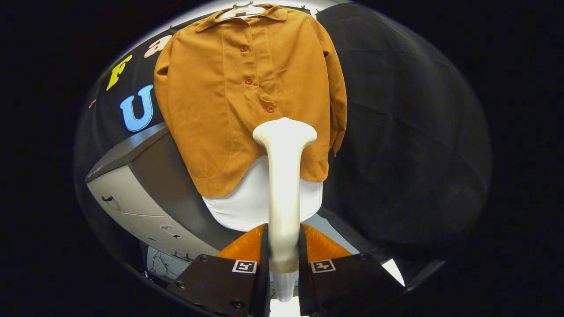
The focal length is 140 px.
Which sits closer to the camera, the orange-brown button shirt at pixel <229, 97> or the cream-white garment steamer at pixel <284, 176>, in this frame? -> The cream-white garment steamer.
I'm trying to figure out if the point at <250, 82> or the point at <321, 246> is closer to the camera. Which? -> The point at <321, 246>.
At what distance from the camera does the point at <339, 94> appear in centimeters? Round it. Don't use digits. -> Thirty-one centimetres.
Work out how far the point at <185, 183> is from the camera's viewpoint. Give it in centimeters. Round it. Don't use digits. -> Thirty-two centimetres.
